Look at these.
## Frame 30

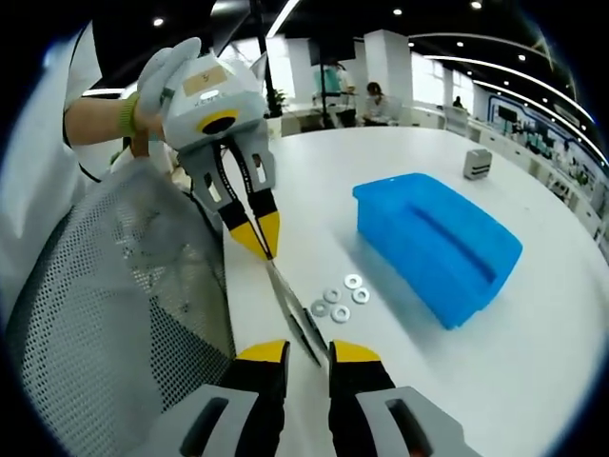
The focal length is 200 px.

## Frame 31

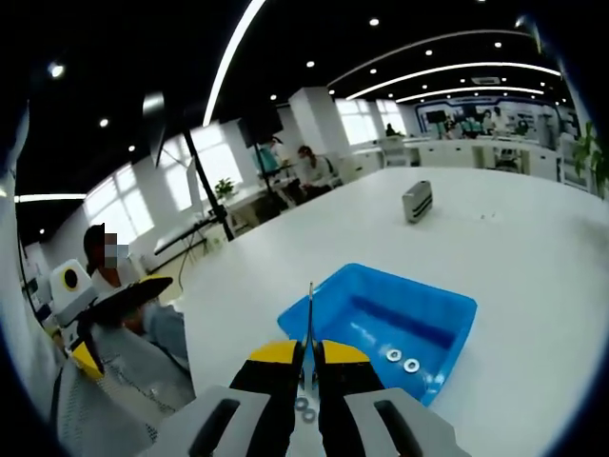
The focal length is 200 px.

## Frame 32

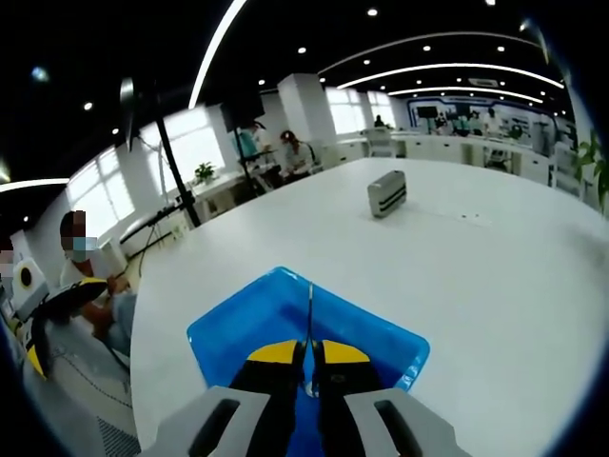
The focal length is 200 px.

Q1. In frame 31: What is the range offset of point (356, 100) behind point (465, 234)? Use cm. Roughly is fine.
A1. Just about 454 centimetres.

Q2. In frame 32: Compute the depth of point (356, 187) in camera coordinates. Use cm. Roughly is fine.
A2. That's 56 centimetres.

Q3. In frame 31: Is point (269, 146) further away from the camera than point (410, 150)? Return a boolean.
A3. false

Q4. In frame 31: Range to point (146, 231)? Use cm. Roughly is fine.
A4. The depth is 325 centimetres.

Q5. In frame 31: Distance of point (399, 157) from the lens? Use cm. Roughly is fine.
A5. The camera is 248 centimetres from point (399, 157).

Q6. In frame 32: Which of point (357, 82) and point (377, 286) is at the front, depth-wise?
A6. Point (377, 286), by the look of it.

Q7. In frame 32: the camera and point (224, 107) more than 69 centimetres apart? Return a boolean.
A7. true

